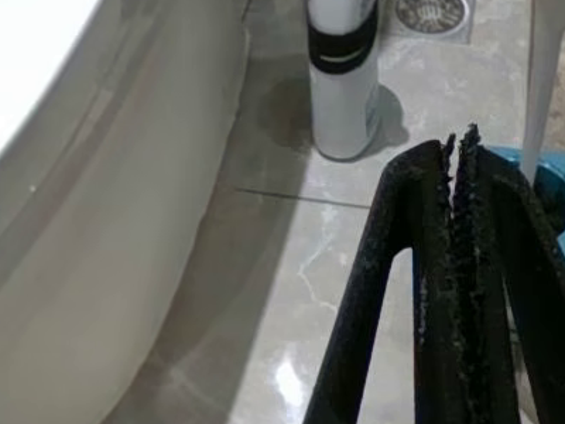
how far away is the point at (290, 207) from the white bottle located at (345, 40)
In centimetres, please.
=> 18.1 centimetres.
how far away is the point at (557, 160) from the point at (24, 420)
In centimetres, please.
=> 45.6 centimetres.
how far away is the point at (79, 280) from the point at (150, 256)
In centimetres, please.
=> 10.6 centimetres.
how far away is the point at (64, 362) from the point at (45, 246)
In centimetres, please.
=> 16.4 centimetres.
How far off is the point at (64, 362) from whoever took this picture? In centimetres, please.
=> 70.3 centimetres.
